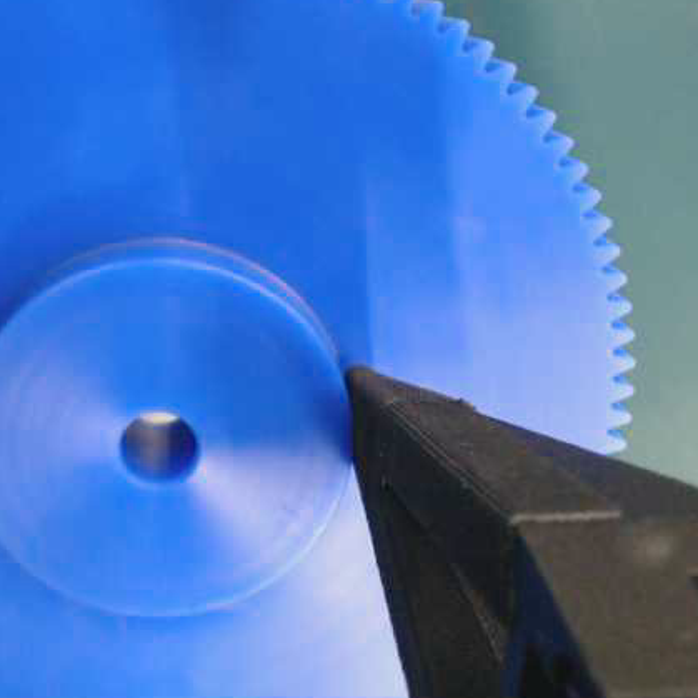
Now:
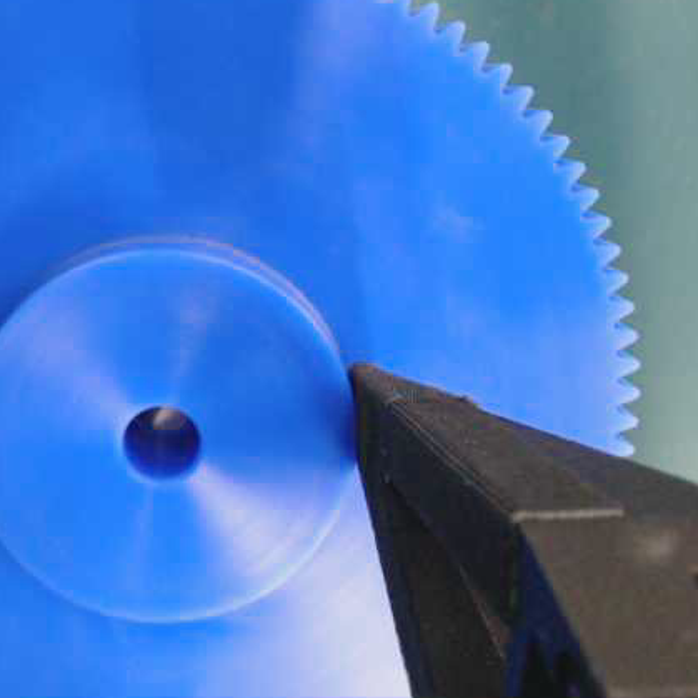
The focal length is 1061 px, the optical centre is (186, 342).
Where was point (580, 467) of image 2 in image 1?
on the gripper
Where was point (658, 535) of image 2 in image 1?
on the gripper
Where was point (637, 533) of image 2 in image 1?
on the gripper
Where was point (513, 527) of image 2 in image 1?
on the gripper
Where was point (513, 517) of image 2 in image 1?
on the gripper
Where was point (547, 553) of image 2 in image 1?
on the gripper
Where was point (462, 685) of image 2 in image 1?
on the gripper
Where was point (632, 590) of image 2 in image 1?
on the gripper
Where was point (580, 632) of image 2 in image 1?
on the gripper
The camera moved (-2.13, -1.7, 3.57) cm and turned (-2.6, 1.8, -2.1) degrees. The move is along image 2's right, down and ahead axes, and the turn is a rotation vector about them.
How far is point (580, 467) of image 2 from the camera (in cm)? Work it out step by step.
Same point in image 1: it moves with the camera, so can't triangulate
Depth ≈ 10.9 cm
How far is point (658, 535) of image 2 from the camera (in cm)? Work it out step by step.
Same point in image 1: it moves with the camera, so can't triangulate
Depth ≈ 9.2 cm
